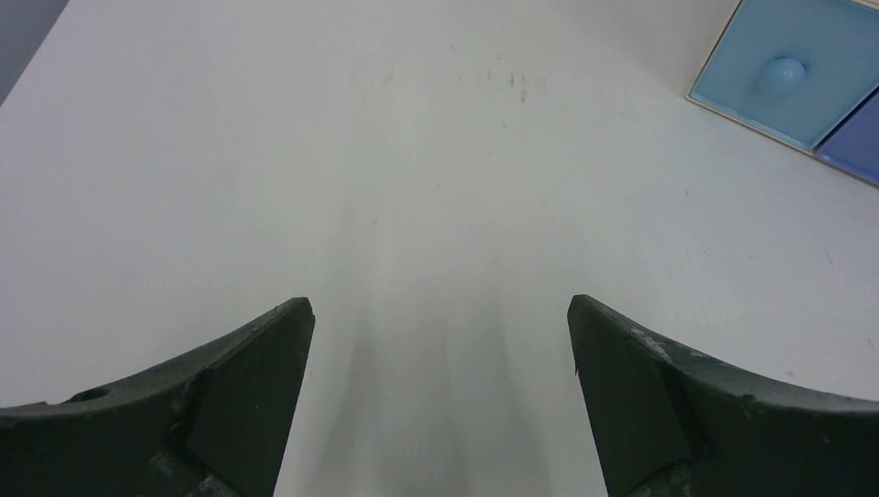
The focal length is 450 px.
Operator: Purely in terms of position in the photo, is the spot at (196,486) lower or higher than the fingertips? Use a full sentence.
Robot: The spot at (196,486) is lower in the photo.
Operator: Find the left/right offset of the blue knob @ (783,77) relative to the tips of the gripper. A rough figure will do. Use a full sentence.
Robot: The TCP must translate sideways to align with the blue knob @ (783,77), by 18 centimeters right.
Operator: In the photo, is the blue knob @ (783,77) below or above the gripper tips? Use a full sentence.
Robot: The blue knob @ (783,77) appears above the gripper tips in the photo.
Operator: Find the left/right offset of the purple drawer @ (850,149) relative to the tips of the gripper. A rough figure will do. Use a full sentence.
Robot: The TCP must translate sideways to align with the purple drawer @ (850,149), by 22 centimeters right.
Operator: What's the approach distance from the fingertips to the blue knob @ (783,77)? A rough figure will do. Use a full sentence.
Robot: Looking down the gripper's axis, the fingertips are behind the blue knob @ (783,77) by 13 centimeters.
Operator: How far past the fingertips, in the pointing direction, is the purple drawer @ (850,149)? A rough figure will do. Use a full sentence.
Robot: Measured along the approach axis, the fingertips are short of the purple drawer @ (850,149) by 11 centimeters.
